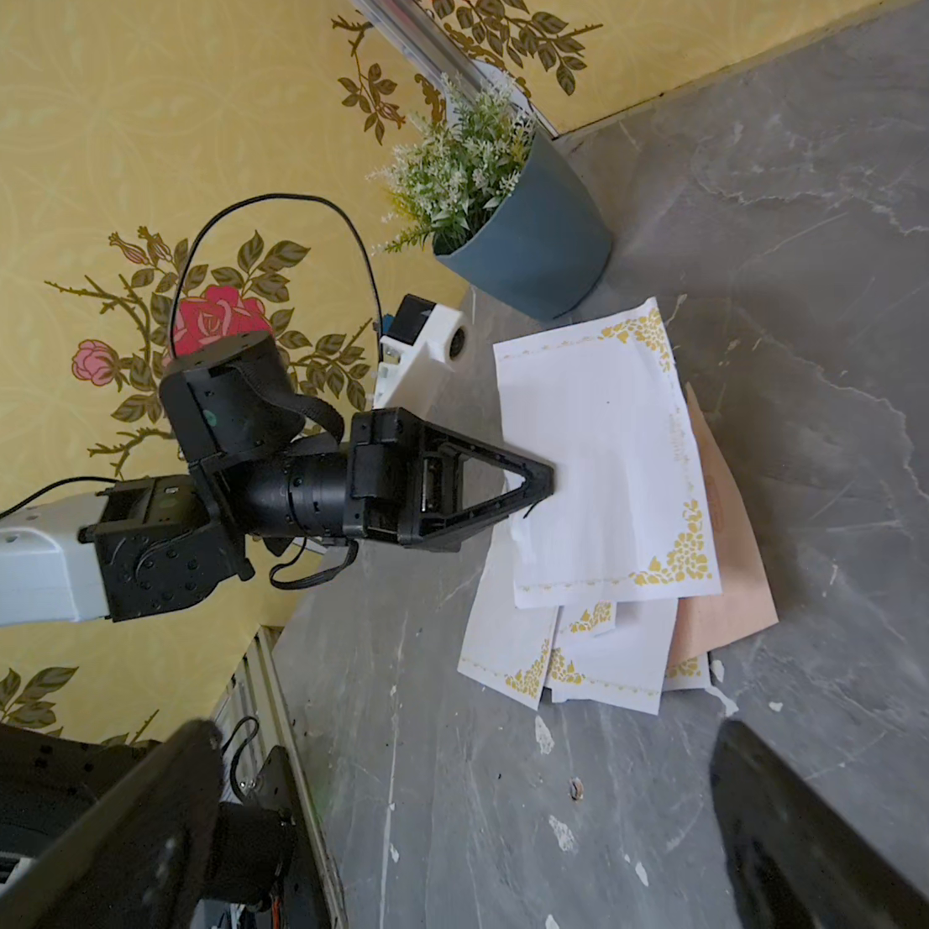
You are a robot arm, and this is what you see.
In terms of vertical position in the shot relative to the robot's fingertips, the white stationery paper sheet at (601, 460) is further up.
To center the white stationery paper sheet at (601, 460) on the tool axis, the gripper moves 7.4 cm right and 5.2 cm down.
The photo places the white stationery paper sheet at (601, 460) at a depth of 28.4 cm.
